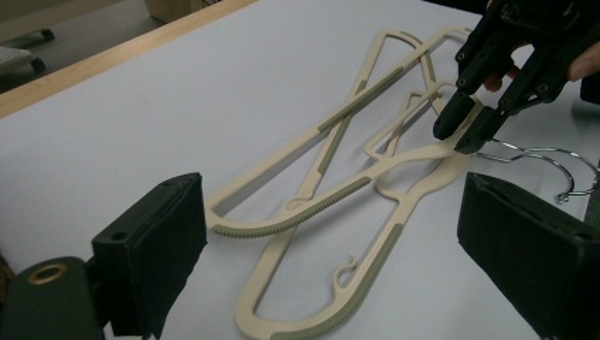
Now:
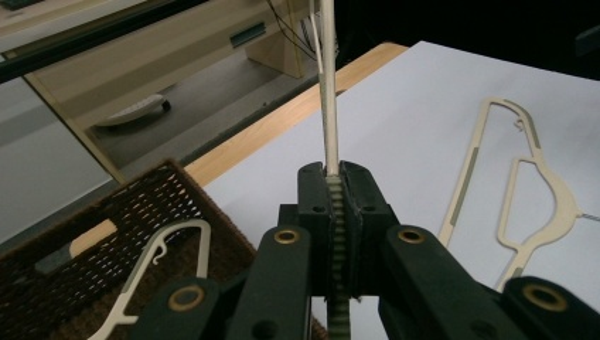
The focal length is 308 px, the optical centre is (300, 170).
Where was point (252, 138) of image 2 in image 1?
[79, 73]
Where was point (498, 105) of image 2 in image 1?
[395, 38]
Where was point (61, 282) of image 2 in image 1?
out of view
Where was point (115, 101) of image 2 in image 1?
out of view
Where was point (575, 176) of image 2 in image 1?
hidden
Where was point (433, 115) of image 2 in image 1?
[319, 46]
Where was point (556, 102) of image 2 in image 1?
[455, 36]
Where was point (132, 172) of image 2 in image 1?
out of view
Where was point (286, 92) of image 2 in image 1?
hidden
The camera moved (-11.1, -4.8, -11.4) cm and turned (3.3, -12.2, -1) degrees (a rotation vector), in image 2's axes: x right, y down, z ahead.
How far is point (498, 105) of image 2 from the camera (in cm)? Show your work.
Match in image 1: (395, 38)
Lens distortion: small
With the camera's turn undone = (395, 38) rotated by (-3.3, 12.2, 1) degrees = (472, 50)
Shift in y = 50 - 105 = -55 px
Pixels from centre = 50 - 170 = -120 px
Depth = (focal length * move down - pixels from centre * move ahead) / shift = (308 * (-4.8) - (-120) * (-11.4)) / (-55) = (-1478.4 - 1368) / (-55) = -2846.4 / (-55) = 51.8 cm
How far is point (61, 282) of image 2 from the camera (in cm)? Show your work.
Match in image 1: out of view, so can't triangulate
Depth ~ 33.9 cm
